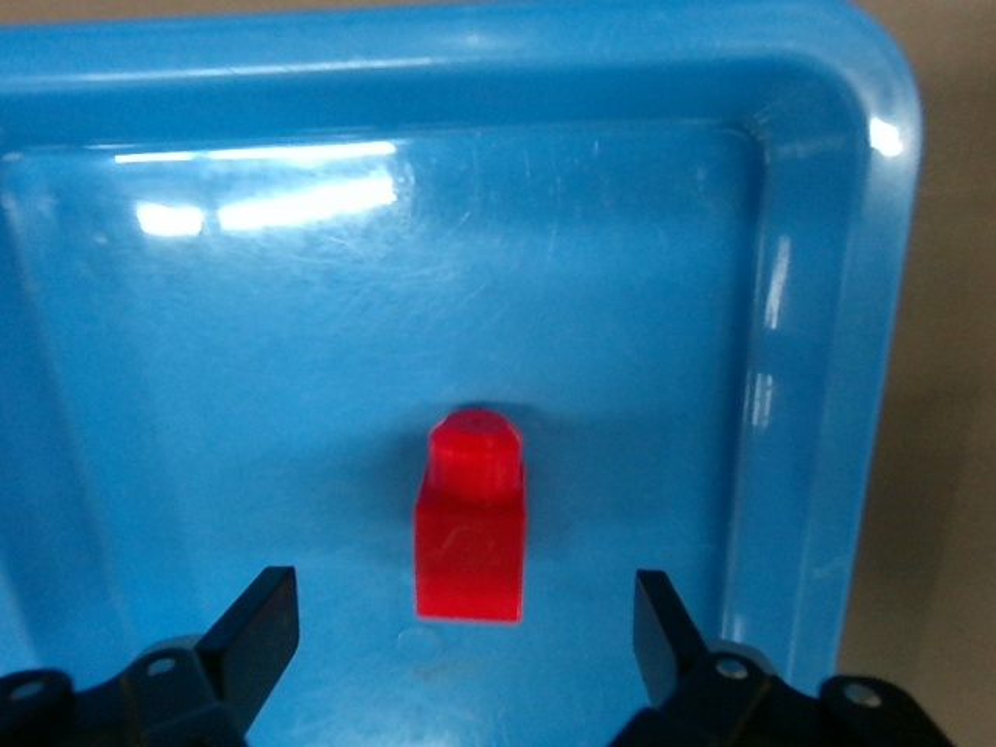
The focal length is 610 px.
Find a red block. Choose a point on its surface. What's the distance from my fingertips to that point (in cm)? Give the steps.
Where the fingertips would meet: at (465, 608), depth ≈ 16.4 cm
Red block: at (472, 497), depth ≈ 16.6 cm
Ahead = object depth - fingertip depth = 16.6 - 16.4 = 0.2 cm
Right of the fingertips ≈ 0.2 cm
Down from the fingertips ≈ -3.0 cm
Straight-line distance = √(ahead² + right² + down²) = √(0.2² + 0.2² + (-3.0)²) = 3.0 cm
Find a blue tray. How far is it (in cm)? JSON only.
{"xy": [296, 237], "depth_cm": 17.0}
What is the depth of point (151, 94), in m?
0.137
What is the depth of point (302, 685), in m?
0.225
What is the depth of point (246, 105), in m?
0.144
